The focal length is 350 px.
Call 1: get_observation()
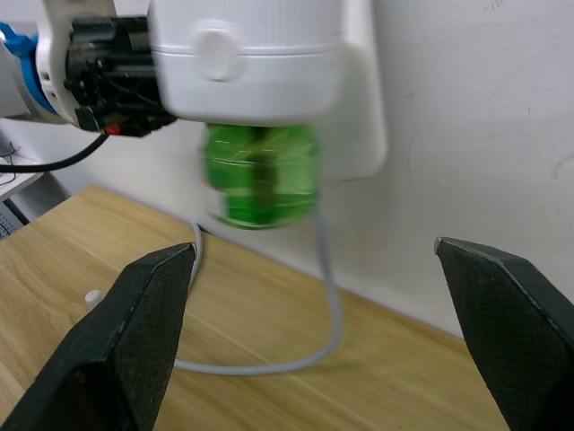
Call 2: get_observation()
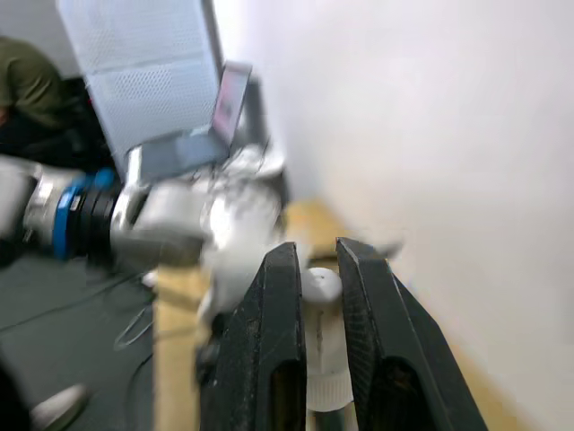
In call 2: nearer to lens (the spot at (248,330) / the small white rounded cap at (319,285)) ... The spot at (248,330)
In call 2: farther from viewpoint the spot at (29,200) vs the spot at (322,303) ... The spot at (29,200)
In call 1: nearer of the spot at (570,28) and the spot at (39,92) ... The spot at (570,28)
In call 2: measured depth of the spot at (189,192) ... 0.249 m
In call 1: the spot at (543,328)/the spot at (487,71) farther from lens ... The spot at (487,71)
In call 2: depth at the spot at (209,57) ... 1.133 m
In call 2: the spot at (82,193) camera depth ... 0.252 m
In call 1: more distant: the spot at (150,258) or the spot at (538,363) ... The spot at (150,258)
